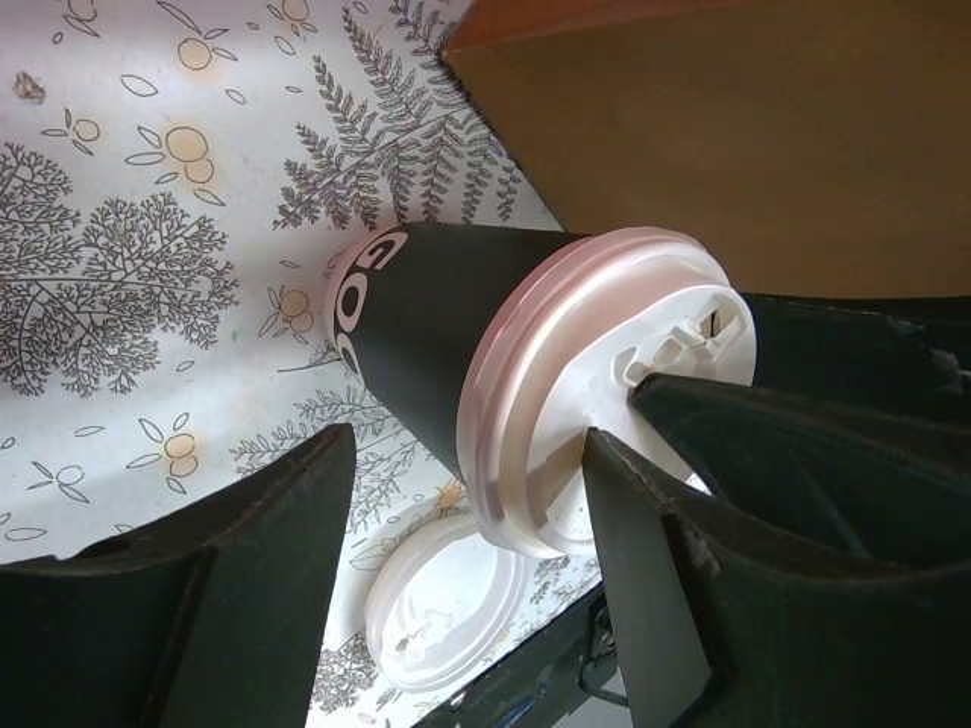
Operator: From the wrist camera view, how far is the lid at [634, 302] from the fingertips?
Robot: 5.3 cm away.
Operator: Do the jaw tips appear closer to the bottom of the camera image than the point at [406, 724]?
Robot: No.
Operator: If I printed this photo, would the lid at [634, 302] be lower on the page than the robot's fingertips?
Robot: No.
